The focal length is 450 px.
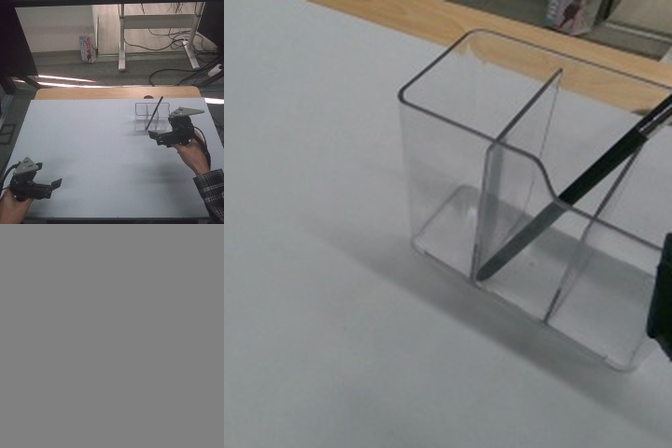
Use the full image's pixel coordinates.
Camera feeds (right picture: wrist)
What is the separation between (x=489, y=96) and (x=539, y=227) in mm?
78

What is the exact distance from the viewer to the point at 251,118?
0.322 m

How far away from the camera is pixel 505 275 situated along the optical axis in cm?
21.7

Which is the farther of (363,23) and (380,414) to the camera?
(363,23)

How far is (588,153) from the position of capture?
21.9 centimetres

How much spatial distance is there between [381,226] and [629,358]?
14.3 centimetres

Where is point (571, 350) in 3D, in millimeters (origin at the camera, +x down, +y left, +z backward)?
(60, -58, -224)

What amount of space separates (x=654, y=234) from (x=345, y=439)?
0.172m

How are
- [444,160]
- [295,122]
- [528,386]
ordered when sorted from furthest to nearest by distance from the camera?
[295,122], [528,386], [444,160]

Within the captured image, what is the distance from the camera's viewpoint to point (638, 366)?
0.704 feet

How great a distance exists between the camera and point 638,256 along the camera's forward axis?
0.159m

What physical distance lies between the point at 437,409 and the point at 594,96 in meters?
0.152

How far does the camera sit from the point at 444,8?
0.459m

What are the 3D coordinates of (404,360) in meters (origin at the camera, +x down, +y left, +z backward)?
(0.066, 0.021, -0.216)

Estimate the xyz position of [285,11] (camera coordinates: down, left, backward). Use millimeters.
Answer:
(-207, 158, -417)

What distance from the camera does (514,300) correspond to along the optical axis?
231 millimetres

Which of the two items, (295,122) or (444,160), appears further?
(295,122)

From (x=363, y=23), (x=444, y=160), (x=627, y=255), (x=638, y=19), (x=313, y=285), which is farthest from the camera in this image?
(x=638, y=19)

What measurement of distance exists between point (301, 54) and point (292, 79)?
36 millimetres

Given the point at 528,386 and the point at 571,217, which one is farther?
the point at 528,386

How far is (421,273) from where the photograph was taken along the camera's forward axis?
246 mm

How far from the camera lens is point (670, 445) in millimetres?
200

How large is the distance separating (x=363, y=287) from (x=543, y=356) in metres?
0.096
